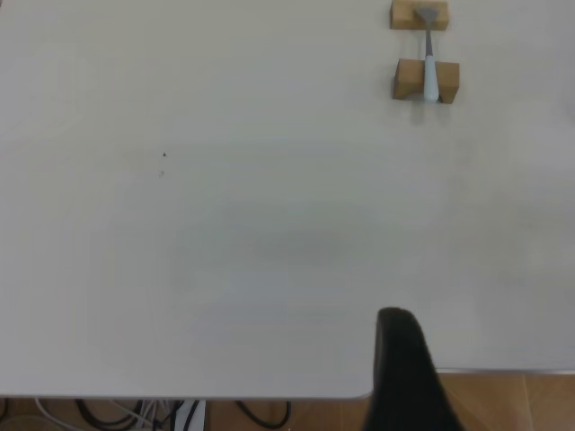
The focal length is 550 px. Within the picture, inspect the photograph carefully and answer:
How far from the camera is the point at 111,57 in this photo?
0.611m

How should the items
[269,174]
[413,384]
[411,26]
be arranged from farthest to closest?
[411,26], [269,174], [413,384]

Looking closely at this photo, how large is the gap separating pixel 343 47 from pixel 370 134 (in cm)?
11.9

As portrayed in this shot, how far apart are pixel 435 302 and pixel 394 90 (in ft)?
0.737

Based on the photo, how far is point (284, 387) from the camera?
0.452 m

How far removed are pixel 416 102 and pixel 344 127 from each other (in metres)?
0.081

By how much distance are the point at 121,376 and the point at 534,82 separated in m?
0.498

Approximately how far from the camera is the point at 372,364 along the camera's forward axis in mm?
459

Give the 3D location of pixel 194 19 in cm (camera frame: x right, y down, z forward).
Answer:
(-11.4, -23.3, 63.4)

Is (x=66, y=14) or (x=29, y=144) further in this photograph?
(x=66, y=14)

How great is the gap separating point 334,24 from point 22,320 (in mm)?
443

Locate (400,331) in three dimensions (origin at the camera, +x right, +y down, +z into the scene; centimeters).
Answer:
(2.1, 2.2, 11.1)

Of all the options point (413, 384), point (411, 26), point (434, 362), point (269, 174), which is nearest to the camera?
point (413, 384)

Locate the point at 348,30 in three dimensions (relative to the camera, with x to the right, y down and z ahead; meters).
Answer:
(0.061, -0.217, 0.623)

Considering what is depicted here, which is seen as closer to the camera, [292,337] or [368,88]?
[292,337]

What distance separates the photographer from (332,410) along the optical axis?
4.591 ft

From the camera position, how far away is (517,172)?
0.537 meters

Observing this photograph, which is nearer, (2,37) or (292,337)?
(292,337)

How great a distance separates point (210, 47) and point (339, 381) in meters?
0.387

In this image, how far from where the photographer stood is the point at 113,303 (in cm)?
48.5

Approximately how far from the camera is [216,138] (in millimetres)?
561

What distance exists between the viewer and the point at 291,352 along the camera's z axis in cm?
46.4

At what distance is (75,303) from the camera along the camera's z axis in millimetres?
486
